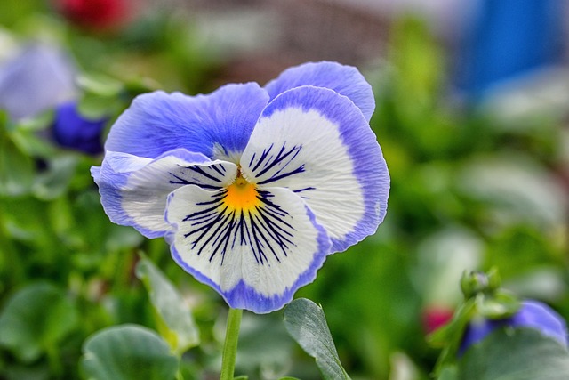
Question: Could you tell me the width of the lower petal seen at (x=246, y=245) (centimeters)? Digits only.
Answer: 3.1

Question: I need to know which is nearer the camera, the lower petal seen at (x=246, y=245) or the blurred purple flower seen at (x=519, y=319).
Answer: lower petal

